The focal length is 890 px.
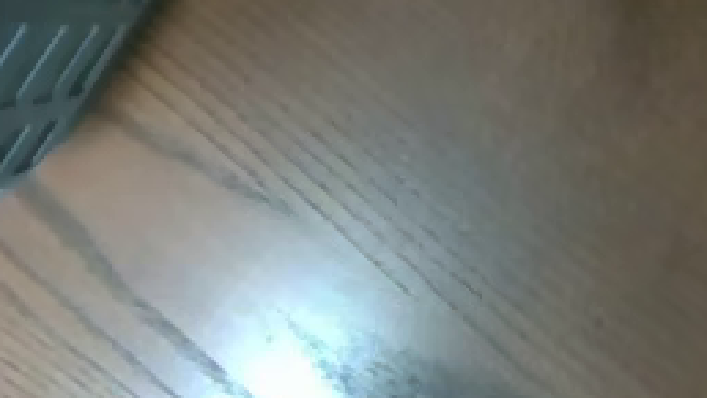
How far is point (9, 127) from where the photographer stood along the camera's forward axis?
0.281 meters

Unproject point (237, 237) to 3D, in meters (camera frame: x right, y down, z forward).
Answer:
(-0.042, 0.014, 0.339)

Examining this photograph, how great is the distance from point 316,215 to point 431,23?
82 millimetres

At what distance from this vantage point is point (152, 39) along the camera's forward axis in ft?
1.099

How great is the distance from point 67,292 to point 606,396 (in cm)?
20.7

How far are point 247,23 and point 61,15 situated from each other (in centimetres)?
8.3

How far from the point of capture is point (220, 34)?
33.1 centimetres

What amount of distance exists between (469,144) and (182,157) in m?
0.106

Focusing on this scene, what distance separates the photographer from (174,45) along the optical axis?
1.096 feet

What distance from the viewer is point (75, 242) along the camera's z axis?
1.149ft

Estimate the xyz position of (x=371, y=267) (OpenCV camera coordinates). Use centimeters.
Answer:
(0.8, 2.5, 33.2)

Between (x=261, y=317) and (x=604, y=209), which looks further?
(x=261, y=317)

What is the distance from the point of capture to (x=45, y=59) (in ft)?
0.888

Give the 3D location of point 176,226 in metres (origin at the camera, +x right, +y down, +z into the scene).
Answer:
(-0.064, 0.010, 0.343)

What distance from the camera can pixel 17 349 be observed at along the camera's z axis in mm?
360

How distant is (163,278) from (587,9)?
0.185 metres

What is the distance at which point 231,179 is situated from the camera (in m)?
0.337

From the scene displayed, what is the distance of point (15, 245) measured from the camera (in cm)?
35.4

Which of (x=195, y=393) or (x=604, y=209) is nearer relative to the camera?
(x=604, y=209)

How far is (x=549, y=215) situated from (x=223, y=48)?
0.133 metres
